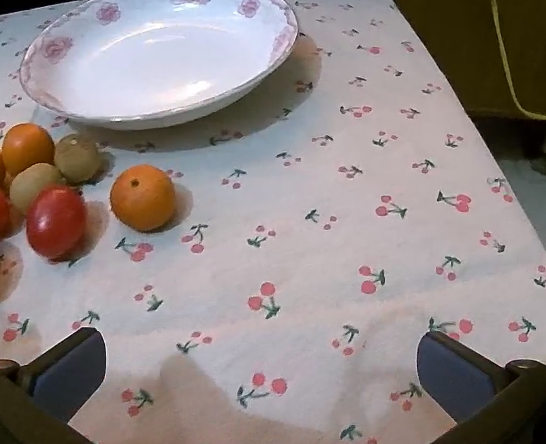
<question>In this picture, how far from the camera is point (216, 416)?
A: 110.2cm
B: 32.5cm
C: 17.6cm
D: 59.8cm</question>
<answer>C</answer>
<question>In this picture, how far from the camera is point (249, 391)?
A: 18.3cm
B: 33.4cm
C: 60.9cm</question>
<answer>A</answer>
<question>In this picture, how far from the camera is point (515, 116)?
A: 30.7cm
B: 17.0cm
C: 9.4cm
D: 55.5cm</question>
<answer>D</answer>
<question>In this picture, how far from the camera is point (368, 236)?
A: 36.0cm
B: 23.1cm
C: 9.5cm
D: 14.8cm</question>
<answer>B</answer>
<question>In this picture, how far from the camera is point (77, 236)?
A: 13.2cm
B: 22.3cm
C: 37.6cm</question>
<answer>B</answer>
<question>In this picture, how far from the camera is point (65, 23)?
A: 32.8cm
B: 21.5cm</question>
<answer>A</answer>
